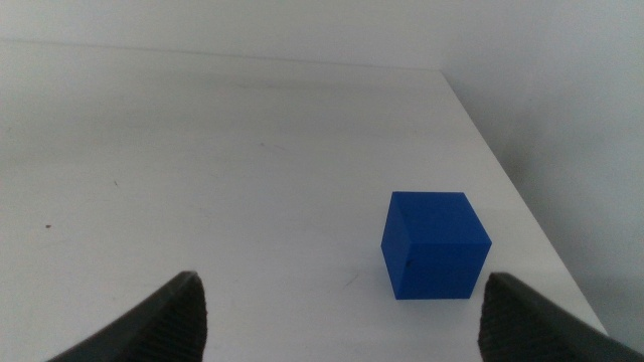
Robot self-check: advance 9 cm in gripper direction; still short of the blue cube?
1: Yes 2: No

1

Check: the blue cube lies to the left of the end effector?
1: No 2: Yes

1

